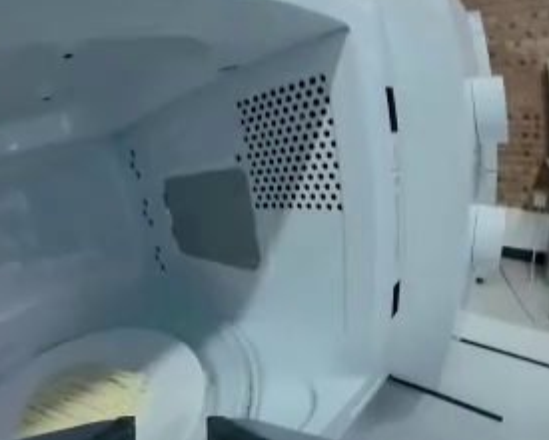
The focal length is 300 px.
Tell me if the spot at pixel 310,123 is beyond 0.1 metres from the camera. Yes
